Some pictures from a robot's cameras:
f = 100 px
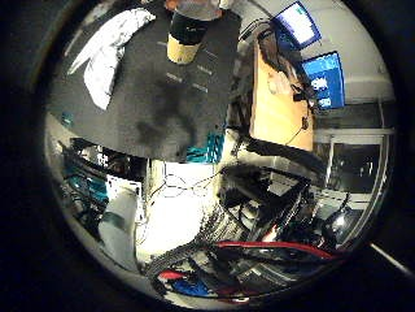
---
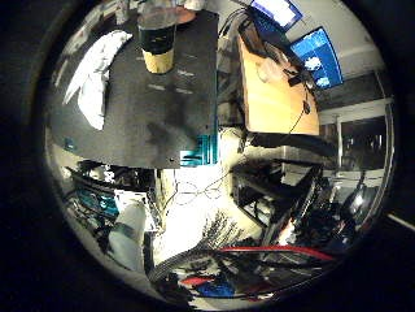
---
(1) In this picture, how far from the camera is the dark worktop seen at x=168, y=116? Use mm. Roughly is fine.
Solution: 234
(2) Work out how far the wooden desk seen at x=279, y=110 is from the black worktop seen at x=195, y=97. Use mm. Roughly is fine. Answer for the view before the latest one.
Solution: 468
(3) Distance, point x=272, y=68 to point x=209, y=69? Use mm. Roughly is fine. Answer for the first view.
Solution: 462
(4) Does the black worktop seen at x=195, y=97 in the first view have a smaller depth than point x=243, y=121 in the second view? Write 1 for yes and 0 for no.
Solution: 1
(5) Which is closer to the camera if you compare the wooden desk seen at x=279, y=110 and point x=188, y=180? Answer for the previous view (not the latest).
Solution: wooden desk seen at x=279, y=110
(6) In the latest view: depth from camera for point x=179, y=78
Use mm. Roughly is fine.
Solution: 251
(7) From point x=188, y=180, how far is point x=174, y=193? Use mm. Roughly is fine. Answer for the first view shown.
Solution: 246
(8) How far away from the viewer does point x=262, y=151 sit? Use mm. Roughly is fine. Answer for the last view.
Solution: 1502
